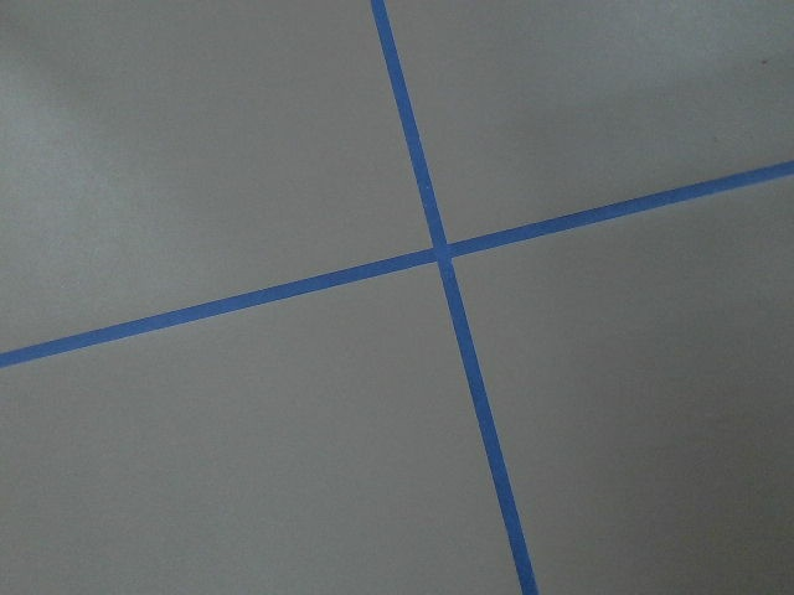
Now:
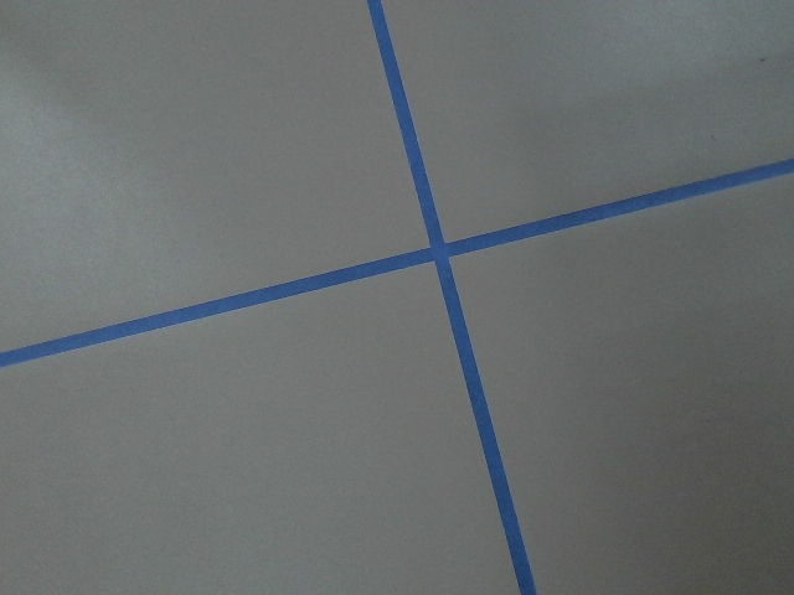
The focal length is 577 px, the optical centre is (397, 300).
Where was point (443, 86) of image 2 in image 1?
[446, 87]
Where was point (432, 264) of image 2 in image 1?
[434, 265]
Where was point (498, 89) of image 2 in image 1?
[500, 91]
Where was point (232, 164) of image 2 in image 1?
[236, 164]
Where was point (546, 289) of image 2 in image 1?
[549, 289]
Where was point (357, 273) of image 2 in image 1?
[360, 273]
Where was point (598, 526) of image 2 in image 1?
[601, 527]
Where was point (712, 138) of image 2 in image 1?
[715, 139]
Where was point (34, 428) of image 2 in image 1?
[37, 427]
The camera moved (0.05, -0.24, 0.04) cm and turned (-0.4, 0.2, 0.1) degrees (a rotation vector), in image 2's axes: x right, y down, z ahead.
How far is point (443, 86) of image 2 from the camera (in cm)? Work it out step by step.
Match in image 1: (446, 87)
Lens distortion: small
Corrected for the turn = (446, 87) rotated by (0.4, -0.2, -0.1) degrees = (444, 82)
Shift in y = 82 - 86 = -4 px, too small to triangulate
Depth: about 41.8 cm
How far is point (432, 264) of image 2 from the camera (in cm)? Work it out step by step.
Match in image 1: (434, 265)
Lens distortion: small
Corrected for the turn = (434, 265) rotated by (0.4, -0.2, -0.1) degrees = (432, 261)
Shift in y = 261 - 264 = -3 px, too small to triangulate
Depth: about 40.0 cm
